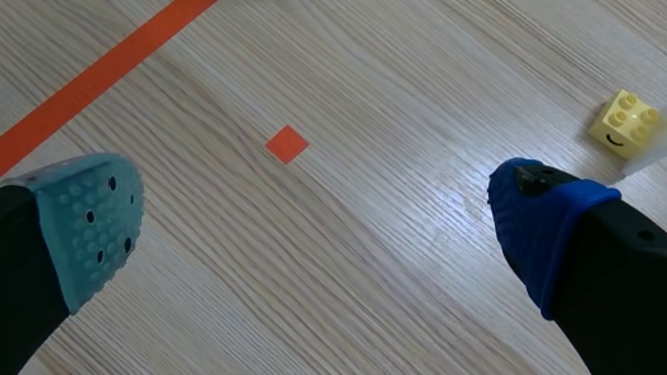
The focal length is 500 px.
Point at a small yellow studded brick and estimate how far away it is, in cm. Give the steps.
Position in the image: (625, 124)
Edge pixels: (609, 149), (642, 101)
Span in pixels = sqrt((642 - 609)^2 + (149 - 101)^2) = 58 px
Real span ≈ 3.9 cm
Distance from the camera = focal length * real span / span in pixels = 500 * 3.9 / 58 = 33.6 cm
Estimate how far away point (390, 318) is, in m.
0.289
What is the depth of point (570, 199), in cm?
9.1
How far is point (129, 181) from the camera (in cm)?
11.7
